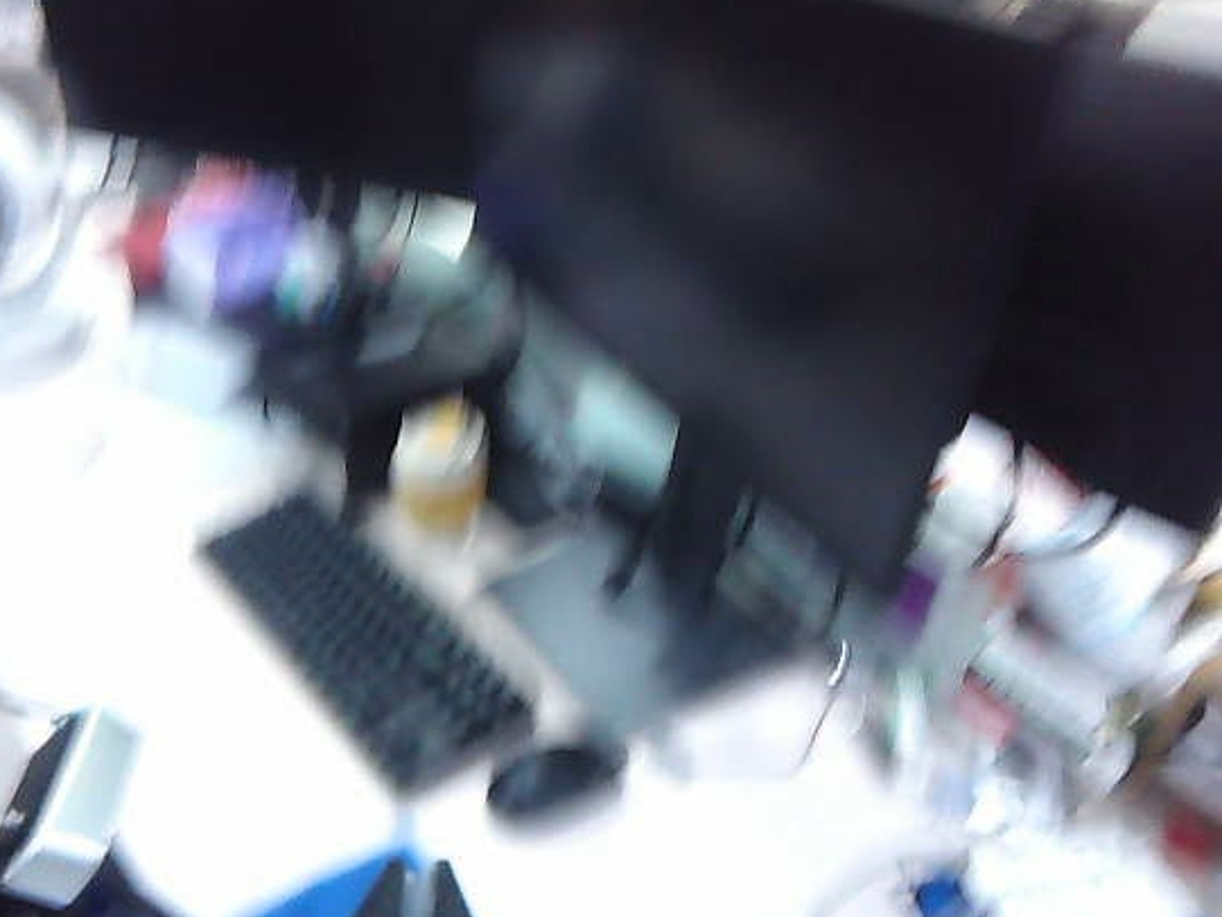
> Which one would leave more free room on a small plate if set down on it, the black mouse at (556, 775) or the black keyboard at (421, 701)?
The black mouse.
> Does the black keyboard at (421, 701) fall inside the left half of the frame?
Yes.
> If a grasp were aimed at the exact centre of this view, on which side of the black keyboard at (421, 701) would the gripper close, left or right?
Right.
